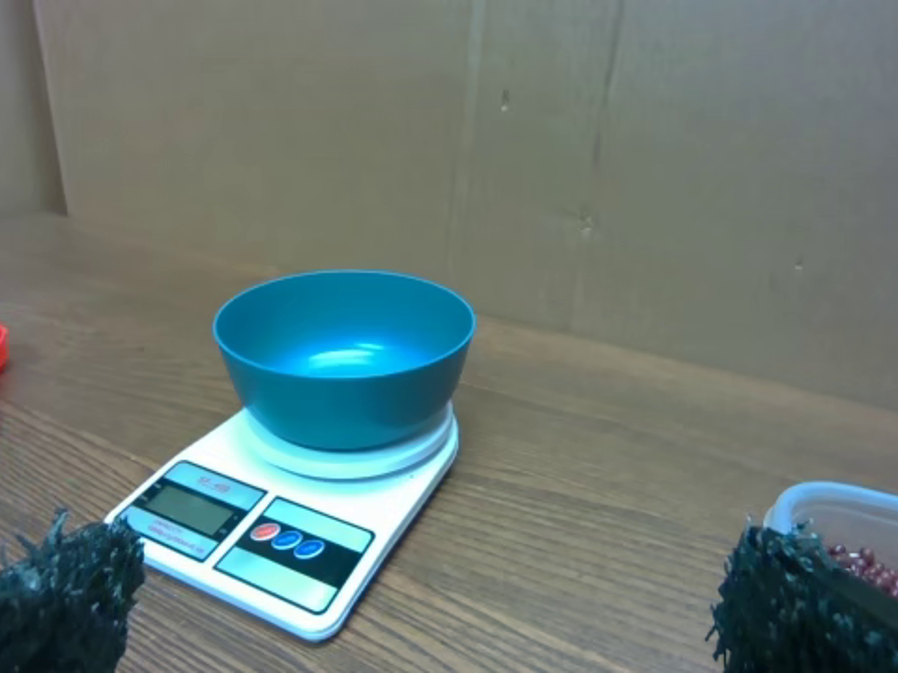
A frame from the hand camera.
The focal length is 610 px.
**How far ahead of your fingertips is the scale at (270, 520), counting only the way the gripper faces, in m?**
0.191

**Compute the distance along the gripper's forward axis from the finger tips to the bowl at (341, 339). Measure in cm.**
35.4

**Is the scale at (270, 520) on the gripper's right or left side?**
left

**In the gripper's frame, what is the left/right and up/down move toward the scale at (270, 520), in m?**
left 0.095, down 0.163

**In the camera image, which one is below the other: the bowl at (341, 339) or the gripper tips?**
the gripper tips

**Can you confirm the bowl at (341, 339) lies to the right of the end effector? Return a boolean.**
false

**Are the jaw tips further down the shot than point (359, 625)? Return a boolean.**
false

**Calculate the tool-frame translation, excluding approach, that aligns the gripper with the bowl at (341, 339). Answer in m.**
left 0.078, down 0.128

